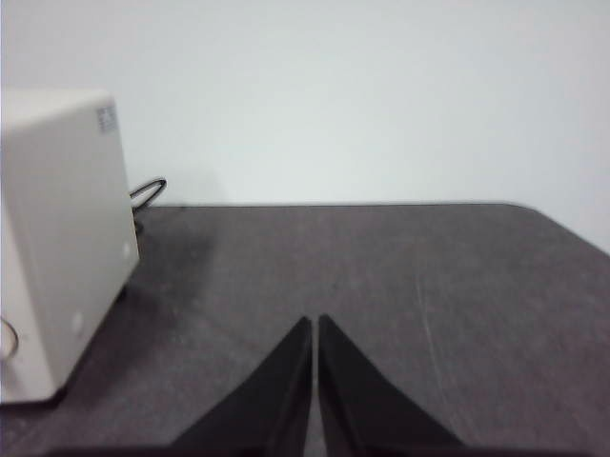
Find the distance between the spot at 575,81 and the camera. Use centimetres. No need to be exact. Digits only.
69
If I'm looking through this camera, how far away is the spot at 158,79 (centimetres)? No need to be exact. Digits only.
65
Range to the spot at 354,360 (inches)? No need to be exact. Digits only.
4
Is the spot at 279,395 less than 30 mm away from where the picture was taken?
no
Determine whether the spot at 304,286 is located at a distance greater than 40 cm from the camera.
yes
